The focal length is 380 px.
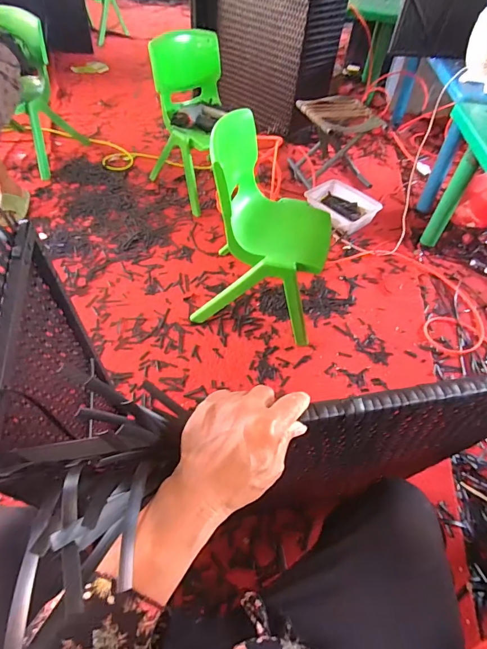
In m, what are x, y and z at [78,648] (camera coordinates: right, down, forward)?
(-0.099, 0.194, 0.225)

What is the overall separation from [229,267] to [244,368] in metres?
0.437

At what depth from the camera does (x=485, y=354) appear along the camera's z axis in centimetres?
121.3

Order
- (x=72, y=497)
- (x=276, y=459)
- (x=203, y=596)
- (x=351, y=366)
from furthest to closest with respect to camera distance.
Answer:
1. (x=351, y=366)
2. (x=203, y=596)
3. (x=276, y=459)
4. (x=72, y=497)

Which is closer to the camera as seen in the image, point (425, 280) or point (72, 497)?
point (72, 497)

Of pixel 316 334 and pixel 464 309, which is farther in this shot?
pixel 464 309

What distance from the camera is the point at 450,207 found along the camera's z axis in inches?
56.07

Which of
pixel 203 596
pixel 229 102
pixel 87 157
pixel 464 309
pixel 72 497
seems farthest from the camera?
pixel 229 102

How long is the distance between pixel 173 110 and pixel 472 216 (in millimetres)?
1382

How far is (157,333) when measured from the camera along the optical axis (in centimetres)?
116.2

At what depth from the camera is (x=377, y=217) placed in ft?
5.309

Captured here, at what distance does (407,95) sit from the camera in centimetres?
237.0

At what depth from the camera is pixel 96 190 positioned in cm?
166.8

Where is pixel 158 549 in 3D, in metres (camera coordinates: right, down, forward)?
(-0.056, 0.149, 0.249)

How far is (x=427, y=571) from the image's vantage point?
17.15 inches

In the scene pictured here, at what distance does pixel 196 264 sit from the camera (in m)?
1.384

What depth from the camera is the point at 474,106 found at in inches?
50.03

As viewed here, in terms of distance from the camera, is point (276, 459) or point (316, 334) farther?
point (316, 334)

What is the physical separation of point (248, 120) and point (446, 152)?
40.48 inches

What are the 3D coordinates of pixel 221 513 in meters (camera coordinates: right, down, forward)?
(-0.015, 0.134, 0.266)

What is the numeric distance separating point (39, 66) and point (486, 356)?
81.34 inches

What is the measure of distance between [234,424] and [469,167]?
1.451 m

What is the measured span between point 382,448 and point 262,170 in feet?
4.452
